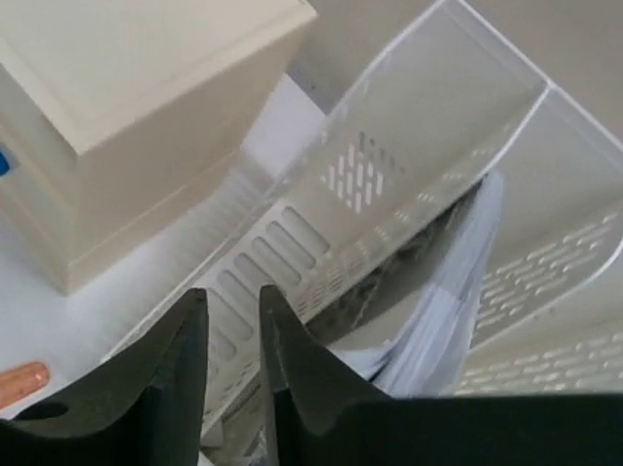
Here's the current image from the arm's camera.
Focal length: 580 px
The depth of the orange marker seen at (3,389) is 41.7 cm.
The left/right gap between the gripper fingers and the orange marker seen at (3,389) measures 17.7 cm to the left.
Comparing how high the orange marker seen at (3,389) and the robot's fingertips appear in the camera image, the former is lower.
